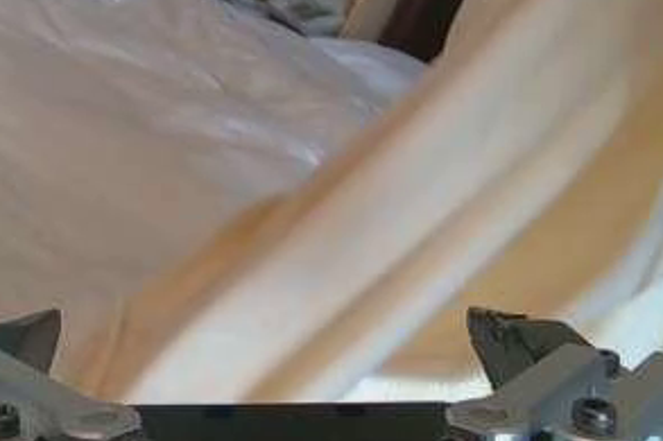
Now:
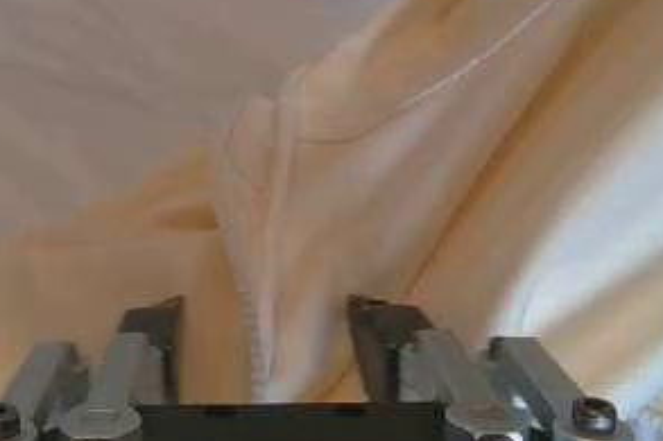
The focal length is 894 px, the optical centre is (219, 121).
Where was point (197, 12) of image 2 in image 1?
[106, 199]
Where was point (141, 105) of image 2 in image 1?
[46, 274]
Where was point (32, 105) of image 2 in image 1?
out of view
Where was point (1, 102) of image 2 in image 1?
out of view
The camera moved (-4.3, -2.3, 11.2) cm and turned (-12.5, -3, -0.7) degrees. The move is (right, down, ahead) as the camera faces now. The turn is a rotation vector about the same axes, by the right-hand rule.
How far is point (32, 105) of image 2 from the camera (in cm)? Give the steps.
Same point in image 1: out of view, so can't triangulate
Estimated depth ≈ 46.3 cm
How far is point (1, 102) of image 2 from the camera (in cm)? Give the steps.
Same point in image 1: out of view, so can't triangulate
Estimated depth ≈ 44.9 cm
